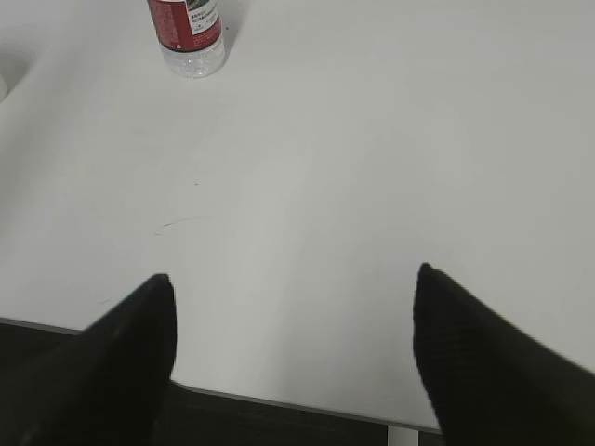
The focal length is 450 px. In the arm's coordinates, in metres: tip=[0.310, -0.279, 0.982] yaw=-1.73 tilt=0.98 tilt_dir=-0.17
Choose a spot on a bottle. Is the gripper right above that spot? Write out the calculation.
Bottle: at (187, 23)
Spot straight below the gripper: (287, 410)
Error right in the image: about -0.089 m
Error up in the image: about 0.323 m
Image right, in the arm's axes = (cos(yaw), sin(yaw)) = (cos(-1.73), sin(-1.73)) = (-0.159, -0.987)
Image up, in the arm's axes = (-sin(yaw), cos(yaw)) = (0.987, -0.159)
Move = error right * image right + error up * image up = -0.089 * (-0.159, -0.987) + 0.323 * (0.987, -0.159) = (0.333, 0.036) m
New position = tip + move = (0.310, -0.279) + (0.333, 0.036) = (0.643, -0.243) m
Length of the move = sqrt(0.333^2 + 0.036^2) = 0.335 m
Lined up (within 0.02 m)? 0.335 >= 0.02, so no
